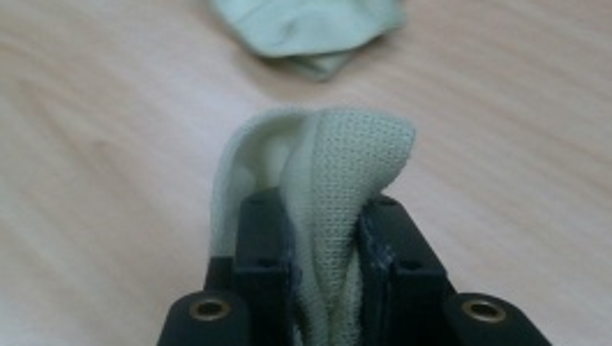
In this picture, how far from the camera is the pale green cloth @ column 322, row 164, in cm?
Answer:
9.4 centimetres
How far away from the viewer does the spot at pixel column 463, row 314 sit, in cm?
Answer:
7.0 centimetres
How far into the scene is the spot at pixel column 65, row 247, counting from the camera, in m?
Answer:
0.171 metres
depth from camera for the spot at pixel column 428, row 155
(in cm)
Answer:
20.7 centimetres
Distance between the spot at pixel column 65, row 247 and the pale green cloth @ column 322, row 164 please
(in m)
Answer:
0.121 metres
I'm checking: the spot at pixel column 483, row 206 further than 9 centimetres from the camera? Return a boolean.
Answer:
true
